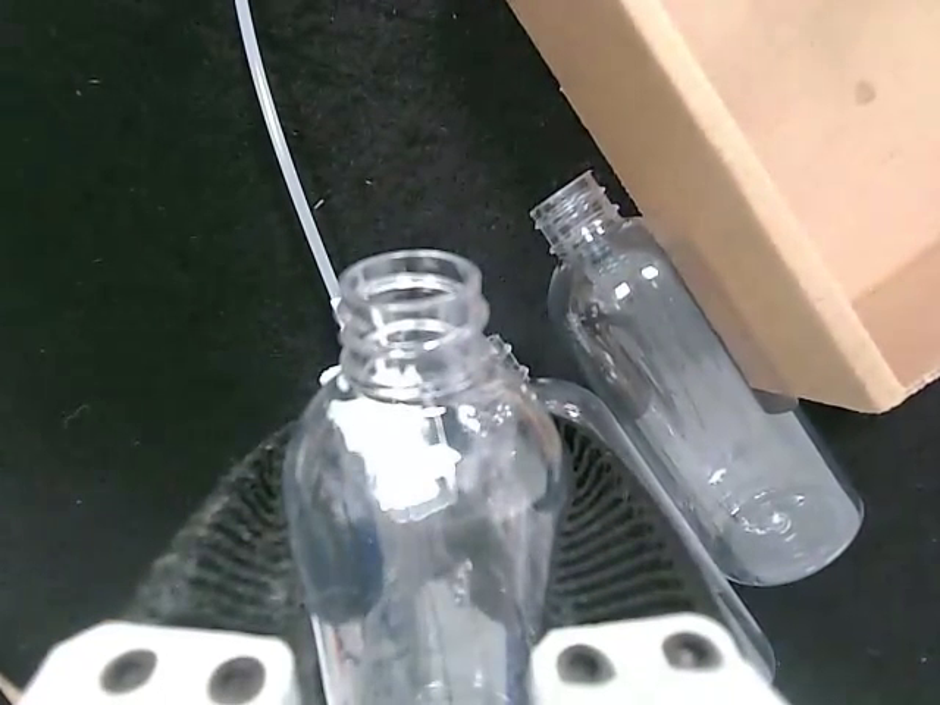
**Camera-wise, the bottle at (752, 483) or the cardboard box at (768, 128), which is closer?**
The bottle.

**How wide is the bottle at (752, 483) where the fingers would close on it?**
Around 1.2 inches.

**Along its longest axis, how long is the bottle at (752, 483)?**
Around 4.5 inches.

